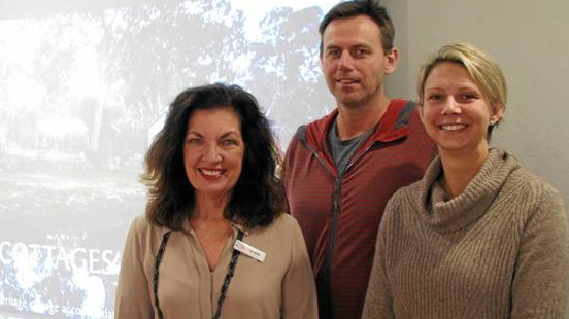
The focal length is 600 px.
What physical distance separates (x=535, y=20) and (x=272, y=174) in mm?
1066

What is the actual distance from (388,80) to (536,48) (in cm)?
52

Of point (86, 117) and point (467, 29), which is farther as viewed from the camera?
point (86, 117)

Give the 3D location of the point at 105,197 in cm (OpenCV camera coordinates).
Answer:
(-84, 18, 282)

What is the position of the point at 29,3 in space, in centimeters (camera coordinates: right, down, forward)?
(-123, -75, 291)

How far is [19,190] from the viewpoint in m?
3.03

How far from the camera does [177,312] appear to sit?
1462mm

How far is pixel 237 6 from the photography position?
2464 mm

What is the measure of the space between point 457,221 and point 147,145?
1.76m

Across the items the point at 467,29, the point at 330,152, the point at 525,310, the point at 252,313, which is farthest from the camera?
the point at 467,29

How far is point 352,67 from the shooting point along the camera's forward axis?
169cm

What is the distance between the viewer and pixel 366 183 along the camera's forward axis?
1.63 meters

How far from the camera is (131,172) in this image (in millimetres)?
2772

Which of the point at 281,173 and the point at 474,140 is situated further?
the point at 281,173

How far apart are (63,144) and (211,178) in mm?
1641

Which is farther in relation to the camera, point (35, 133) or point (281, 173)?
point (35, 133)

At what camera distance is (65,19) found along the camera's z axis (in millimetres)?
2828

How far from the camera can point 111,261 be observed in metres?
2.80

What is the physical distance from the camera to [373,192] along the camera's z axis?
163cm

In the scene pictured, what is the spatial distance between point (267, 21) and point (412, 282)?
1.40m

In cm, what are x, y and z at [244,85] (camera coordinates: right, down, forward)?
(-16, -31, 248)

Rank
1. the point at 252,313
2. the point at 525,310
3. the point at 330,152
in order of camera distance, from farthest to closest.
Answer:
the point at 330,152
the point at 252,313
the point at 525,310

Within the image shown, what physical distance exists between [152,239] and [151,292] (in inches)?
5.3
